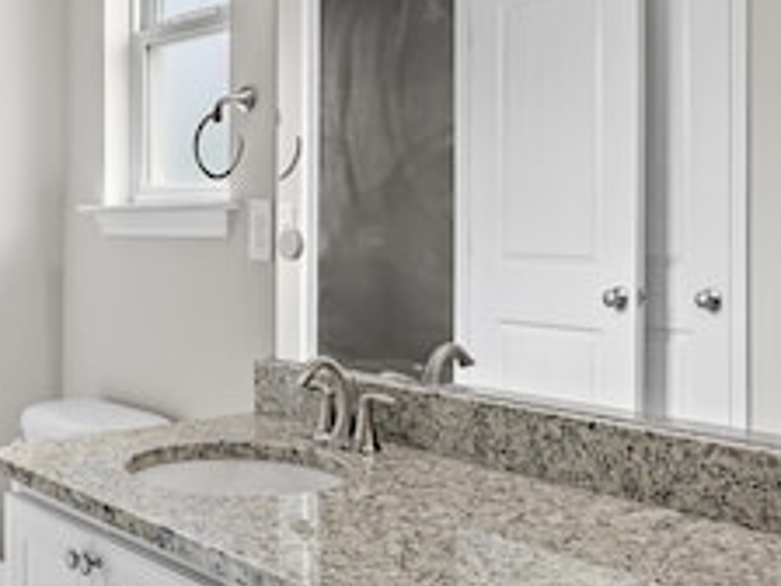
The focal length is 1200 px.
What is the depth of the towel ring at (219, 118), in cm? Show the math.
Edge pixels: (235, 87), (213, 183)
Real size ≈ 19.8 cm
Size in the image = √((235 - 213)² + (183 - 87)²) = 98 px
Depth = focal length · real size / size in the image = 1200 · 19.8 / 98 = 242.4 cm
